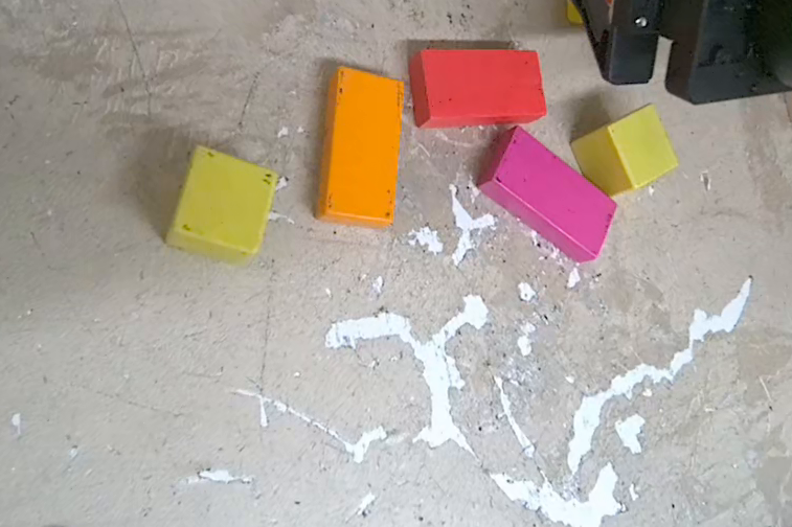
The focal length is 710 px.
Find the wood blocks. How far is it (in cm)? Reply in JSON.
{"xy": [362, 143], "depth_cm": 28.1}
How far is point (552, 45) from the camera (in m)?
0.349
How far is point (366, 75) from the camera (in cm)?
28.8
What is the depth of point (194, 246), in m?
0.242
